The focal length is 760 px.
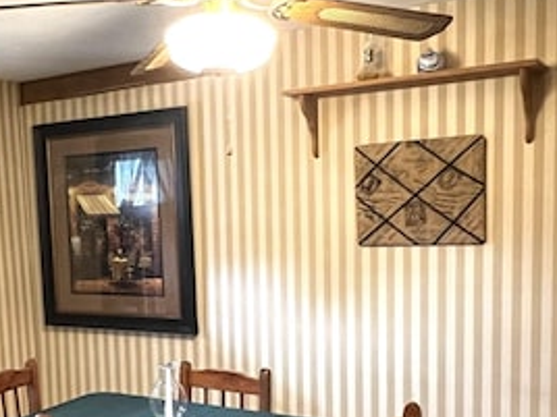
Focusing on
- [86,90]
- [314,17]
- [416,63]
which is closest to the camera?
[314,17]

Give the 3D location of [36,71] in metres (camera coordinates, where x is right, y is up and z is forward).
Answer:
(-1.27, 0.72, 3.91)

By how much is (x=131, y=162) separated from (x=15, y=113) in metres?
0.83

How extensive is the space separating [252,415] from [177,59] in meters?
1.36

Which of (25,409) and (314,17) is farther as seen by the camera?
(25,409)

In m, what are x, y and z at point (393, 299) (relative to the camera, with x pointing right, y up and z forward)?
(0.48, -0.40, 3.37)

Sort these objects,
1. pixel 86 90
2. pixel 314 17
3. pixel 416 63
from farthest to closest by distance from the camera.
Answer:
pixel 86 90
pixel 416 63
pixel 314 17

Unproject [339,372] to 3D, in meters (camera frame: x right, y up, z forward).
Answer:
(0.27, -0.75, 3.49)

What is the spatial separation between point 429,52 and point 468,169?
0.48m

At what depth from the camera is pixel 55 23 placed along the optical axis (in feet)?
9.58

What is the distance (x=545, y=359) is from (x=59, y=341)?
2500 mm

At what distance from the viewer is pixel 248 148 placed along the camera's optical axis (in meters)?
3.66

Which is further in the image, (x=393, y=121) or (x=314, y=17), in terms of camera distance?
(x=393, y=121)

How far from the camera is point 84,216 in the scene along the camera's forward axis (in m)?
4.06

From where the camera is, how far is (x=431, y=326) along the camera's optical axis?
3311 millimetres

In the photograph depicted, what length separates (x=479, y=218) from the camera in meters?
3.21

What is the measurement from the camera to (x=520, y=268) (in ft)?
10.4

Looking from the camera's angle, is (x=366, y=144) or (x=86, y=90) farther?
(x=86, y=90)

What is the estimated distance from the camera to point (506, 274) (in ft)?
10.4

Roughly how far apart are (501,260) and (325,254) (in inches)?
28.6

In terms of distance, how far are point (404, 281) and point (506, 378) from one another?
1.80ft

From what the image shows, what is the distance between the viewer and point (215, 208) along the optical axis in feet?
12.3

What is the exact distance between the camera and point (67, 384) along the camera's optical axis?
4.18 m
